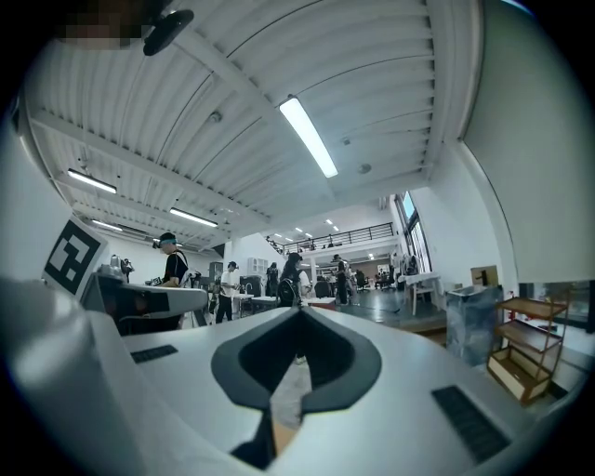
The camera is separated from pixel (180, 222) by 11.0 ft.
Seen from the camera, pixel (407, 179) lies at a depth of 7.2 ft.
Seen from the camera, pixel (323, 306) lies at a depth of 7.4 ft.
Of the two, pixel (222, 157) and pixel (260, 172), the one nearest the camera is pixel (222, 157).
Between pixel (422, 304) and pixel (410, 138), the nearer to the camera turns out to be pixel (410, 138).
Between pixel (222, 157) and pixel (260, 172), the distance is 2.1 ft.
